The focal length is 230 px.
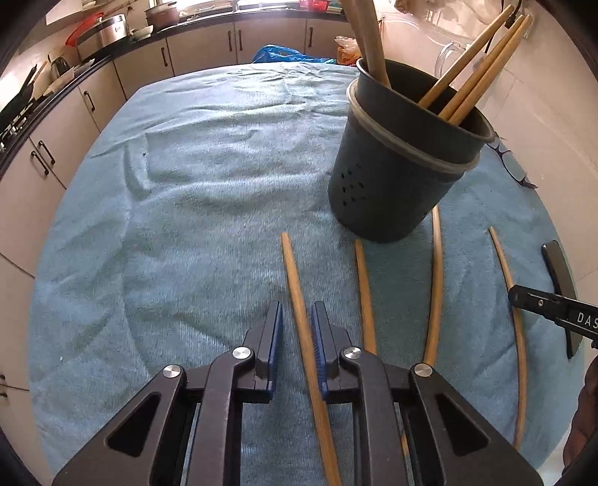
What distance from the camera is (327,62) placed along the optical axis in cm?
46.4

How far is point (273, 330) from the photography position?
9.6 cm

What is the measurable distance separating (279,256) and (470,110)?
0.498 ft

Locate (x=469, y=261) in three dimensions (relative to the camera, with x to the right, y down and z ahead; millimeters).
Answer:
(143, 10, 151)

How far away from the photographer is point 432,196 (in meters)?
0.106

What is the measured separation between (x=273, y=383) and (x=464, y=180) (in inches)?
10.40

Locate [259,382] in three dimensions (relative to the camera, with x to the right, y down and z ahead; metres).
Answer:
(-0.013, 0.045, 0.068)

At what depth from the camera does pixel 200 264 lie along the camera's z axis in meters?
0.136

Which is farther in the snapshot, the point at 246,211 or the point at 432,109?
the point at 246,211

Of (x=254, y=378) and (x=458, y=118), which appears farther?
(x=458, y=118)

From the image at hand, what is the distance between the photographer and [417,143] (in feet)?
0.262

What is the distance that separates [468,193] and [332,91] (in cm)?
21.9

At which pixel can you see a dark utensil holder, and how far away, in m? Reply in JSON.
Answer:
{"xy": [404, 164], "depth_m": 0.092}

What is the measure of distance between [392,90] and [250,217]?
0.118 m

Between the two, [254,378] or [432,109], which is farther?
[432,109]

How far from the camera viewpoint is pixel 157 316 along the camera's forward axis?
118mm

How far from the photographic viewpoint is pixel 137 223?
0.482 feet

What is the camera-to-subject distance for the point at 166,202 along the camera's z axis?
0.157 metres
